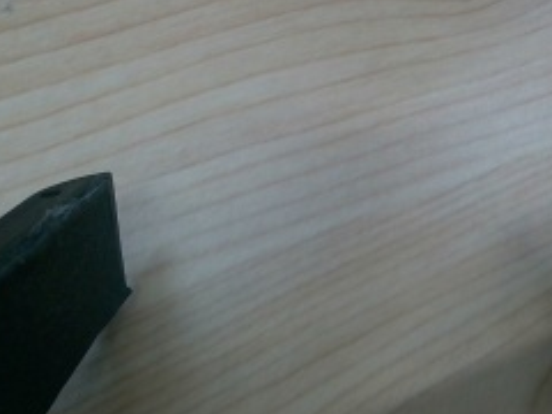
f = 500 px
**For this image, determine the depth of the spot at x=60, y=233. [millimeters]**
71 mm from the camera.

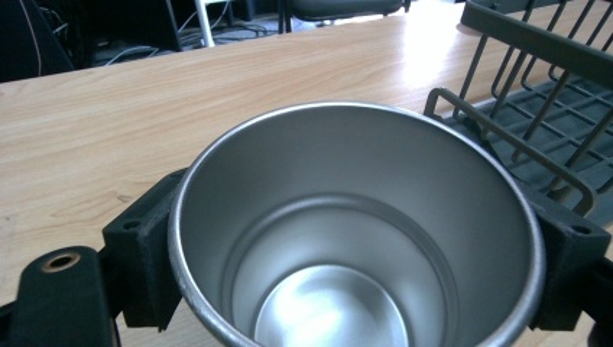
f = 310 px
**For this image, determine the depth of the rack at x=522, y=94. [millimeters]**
197 mm from the camera.

